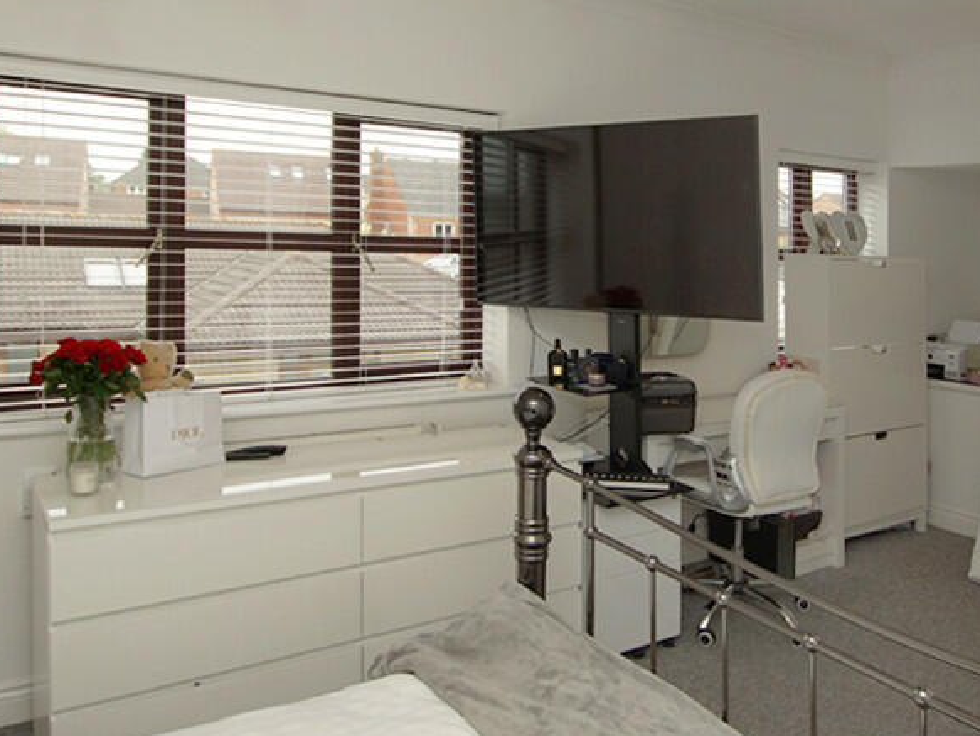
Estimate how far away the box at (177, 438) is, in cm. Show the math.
Opposite edges: (119, 434), (223, 434)
Real size ≈ 33.3 cm
Apparent size = 223 − 119 = 104 px
Focal length ≈ 770 px
Depth = focal length × real size ÷ apparent size = 770 × 33.3 ÷ 104 = 246.5 cm
